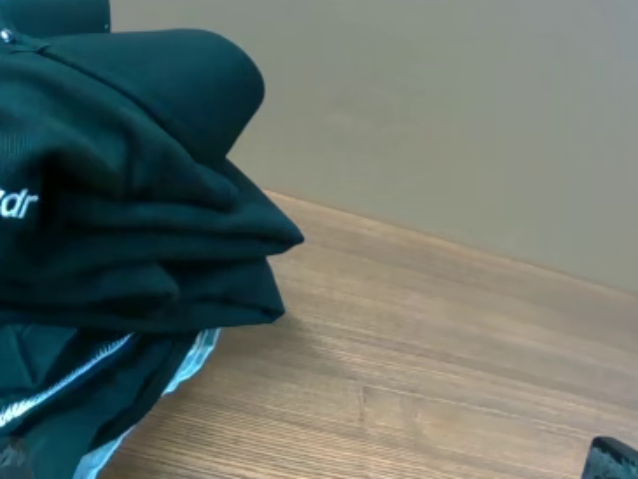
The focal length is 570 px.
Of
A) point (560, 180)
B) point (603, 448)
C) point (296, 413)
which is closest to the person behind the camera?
point (603, 448)

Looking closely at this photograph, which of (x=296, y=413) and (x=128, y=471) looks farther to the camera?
(x=296, y=413)

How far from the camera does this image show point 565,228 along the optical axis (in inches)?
24.97

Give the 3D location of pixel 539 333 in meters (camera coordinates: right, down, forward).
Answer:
(0.202, 0.086, 0.520)

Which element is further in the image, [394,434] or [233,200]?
[394,434]

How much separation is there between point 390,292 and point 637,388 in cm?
22.8

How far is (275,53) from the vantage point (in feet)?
1.803

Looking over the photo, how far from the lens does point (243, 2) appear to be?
52.8 centimetres

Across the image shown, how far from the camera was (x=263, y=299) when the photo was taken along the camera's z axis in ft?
1.069

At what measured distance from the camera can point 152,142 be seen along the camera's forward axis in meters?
0.246

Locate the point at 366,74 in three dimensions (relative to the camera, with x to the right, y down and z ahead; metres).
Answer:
(0.045, -0.159, 0.558)

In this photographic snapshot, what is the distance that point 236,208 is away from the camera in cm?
30.2

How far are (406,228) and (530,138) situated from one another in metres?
0.157

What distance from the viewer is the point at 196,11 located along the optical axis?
533mm

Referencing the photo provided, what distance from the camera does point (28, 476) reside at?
0.094m

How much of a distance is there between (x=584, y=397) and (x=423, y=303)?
149 mm

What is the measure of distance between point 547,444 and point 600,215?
1.088 ft

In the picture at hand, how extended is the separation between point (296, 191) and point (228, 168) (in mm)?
295

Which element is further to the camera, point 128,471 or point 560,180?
point 560,180

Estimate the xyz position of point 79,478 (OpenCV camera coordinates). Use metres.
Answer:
(-0.102, 0.101, 0.234)

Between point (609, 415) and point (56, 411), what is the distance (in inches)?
15.87

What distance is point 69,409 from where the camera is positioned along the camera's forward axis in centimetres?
22.0

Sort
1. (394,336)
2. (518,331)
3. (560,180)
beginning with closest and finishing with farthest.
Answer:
(394,336) < (518,331) < (560,180)
